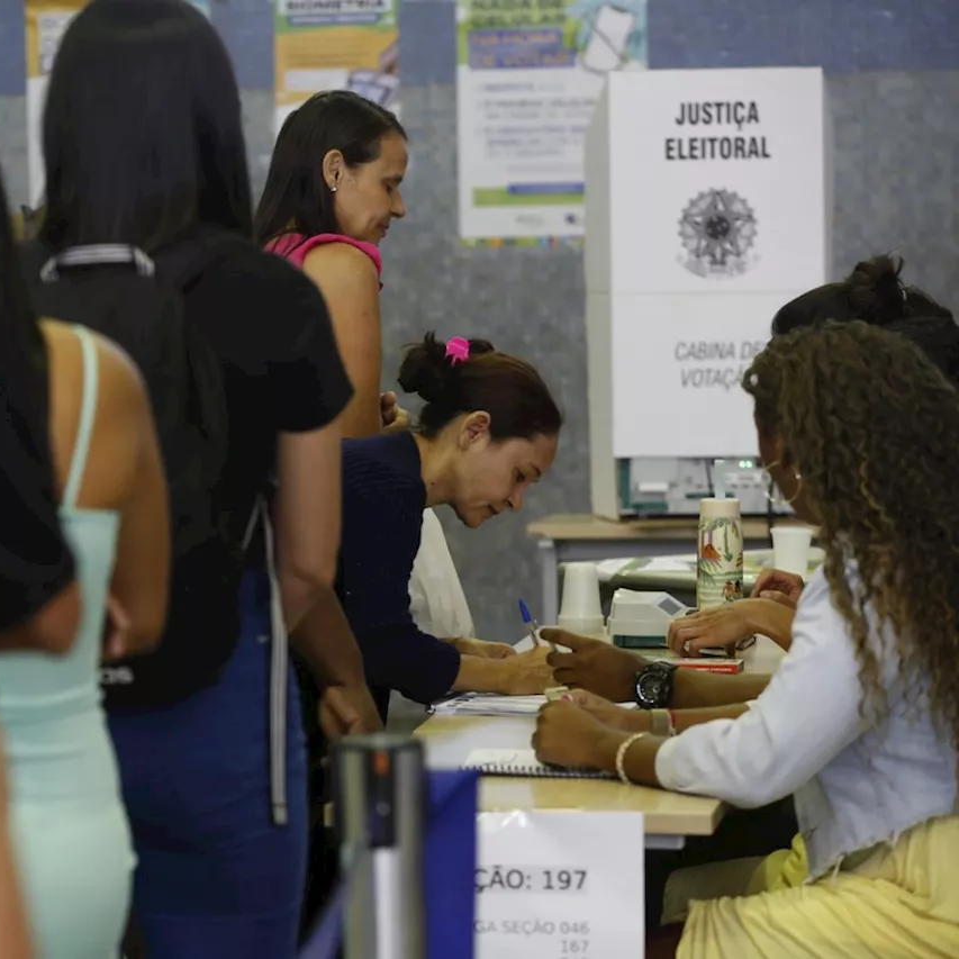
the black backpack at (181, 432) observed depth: 316 cm.
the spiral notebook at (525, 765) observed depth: 393 cm.
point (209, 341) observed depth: 324 cm.
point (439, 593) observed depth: 518 cm.
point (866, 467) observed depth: 372 cm.
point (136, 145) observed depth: 320 cm.
